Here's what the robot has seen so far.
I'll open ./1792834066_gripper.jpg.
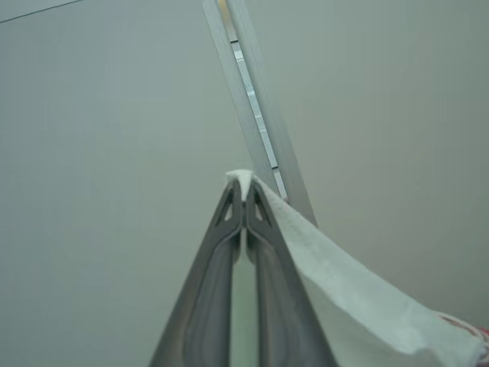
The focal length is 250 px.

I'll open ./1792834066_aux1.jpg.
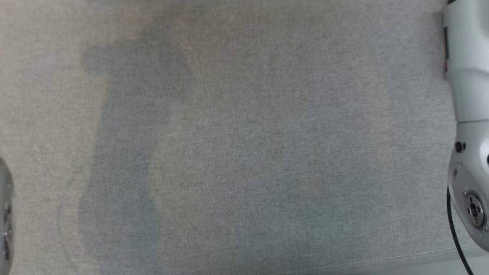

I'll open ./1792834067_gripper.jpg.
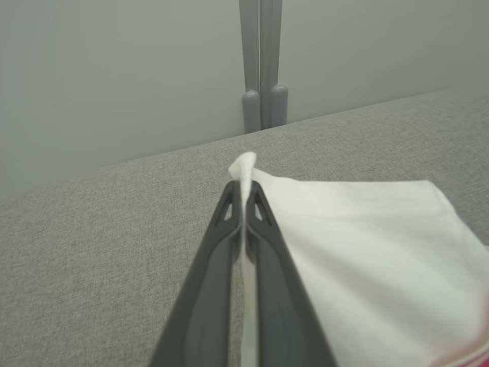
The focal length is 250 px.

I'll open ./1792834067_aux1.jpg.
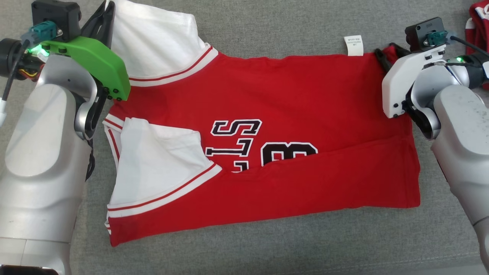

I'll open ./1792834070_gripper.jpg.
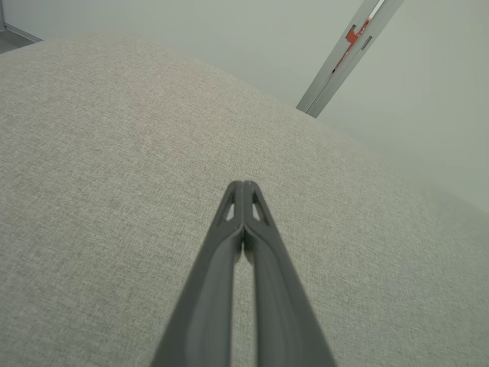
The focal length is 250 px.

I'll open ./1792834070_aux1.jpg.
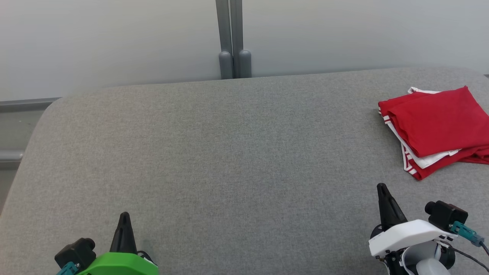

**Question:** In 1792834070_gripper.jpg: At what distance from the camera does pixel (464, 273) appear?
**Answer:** 293 mm.

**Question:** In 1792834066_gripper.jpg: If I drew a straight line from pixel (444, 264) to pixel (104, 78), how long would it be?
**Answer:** 739 mm.

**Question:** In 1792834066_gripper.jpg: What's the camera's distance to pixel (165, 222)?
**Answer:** 445 mm.

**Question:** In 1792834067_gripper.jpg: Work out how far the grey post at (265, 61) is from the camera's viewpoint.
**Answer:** 489 mm.

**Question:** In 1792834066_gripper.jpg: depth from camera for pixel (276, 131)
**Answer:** 468 mm.

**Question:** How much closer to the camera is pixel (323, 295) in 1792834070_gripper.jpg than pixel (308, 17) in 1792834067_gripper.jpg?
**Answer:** 243 mm.

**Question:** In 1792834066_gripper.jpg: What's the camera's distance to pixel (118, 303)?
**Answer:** 439 mm.

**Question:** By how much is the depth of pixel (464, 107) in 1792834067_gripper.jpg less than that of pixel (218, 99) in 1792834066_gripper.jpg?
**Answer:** 164 mm.

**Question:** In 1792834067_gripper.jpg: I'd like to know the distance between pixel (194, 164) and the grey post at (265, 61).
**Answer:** 345 mm.

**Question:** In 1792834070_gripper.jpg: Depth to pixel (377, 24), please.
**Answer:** 588 mm.

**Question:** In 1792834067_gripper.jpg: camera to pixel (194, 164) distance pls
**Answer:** 244 mm.

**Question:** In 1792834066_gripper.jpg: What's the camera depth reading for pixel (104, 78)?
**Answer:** 411 mm.

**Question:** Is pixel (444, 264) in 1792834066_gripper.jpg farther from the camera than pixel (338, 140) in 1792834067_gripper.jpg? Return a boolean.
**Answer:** True

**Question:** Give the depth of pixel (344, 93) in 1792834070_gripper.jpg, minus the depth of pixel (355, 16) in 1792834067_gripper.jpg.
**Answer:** 247 mm.

